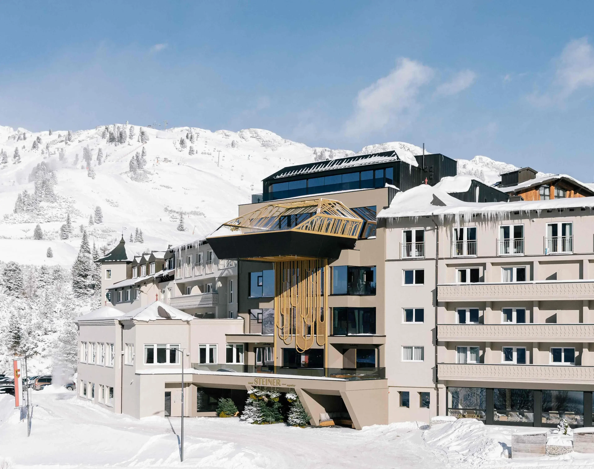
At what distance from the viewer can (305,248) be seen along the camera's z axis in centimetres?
5588

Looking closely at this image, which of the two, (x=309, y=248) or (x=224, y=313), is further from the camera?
(x=224, y=313)

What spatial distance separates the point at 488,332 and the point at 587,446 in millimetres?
12395

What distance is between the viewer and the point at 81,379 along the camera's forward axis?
74312 millimetres

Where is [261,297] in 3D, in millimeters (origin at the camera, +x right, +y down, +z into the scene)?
(-2883, 5090, 63031)

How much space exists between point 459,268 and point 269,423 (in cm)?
1754

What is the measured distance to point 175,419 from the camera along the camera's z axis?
5844 cm

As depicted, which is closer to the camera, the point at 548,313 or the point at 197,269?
the point at 548,313

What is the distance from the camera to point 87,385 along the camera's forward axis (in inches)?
2857

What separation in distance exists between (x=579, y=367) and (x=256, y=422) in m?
22.6

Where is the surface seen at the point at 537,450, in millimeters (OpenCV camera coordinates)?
(12711, 11411, 40875)

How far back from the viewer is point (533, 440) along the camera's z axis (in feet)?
135

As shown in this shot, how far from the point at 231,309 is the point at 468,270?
2371 centimetres

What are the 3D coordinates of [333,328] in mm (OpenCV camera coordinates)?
(2761, 7000, 57812)

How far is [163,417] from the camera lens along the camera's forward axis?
59156mm

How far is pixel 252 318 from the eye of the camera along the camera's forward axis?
64312 millimetres

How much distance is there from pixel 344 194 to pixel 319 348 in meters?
11.8

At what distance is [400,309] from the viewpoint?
2200 inches

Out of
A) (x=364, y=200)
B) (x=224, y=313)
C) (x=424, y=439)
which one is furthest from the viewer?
(x=224, y=313)

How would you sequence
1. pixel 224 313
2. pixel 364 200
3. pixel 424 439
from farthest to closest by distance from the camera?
pixel 224 313
pixel 364 200
pixel 424 439

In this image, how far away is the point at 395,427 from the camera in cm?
5375

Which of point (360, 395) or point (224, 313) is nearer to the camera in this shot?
point (360, 395)

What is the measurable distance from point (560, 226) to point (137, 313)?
32.6 metres
